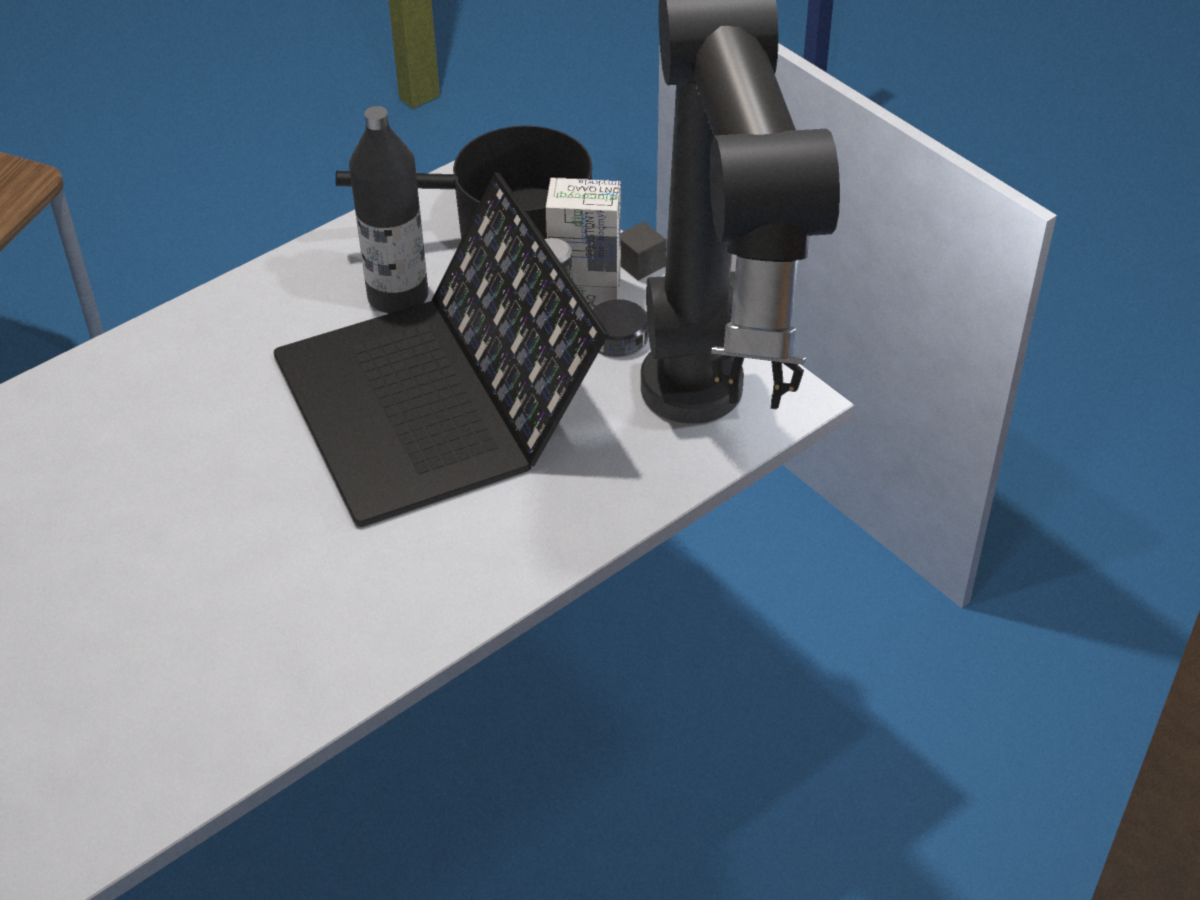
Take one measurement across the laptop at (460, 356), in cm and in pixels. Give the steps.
True span ≈ 39.8 cm
Endpoints: (320, 452), (572, 280)
Span in the image = √((572 − 320)² + (452 − 280)²) = 305 px
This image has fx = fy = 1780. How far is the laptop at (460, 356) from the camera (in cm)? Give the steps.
Depth = focal length × true span / span in the image = 1780 × 39.8 / 305 = 232.3 cm
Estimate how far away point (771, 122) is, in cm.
177.8
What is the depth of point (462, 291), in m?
2.446
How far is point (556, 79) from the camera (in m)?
4.113
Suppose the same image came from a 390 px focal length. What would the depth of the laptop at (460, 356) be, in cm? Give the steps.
Depth = focal length × true span / span in the image = 390 × 39.8 / 305 = 50.9 cm
